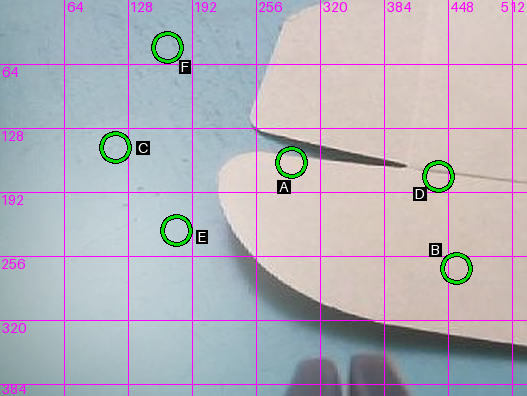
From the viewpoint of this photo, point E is 394 mm away.
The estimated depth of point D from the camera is 404 mm.
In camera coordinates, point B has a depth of 356 mm.
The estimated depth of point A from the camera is 423 mm.
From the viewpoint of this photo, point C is 447 mm away.
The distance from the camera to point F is 519 mm.
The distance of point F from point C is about 103 mm.
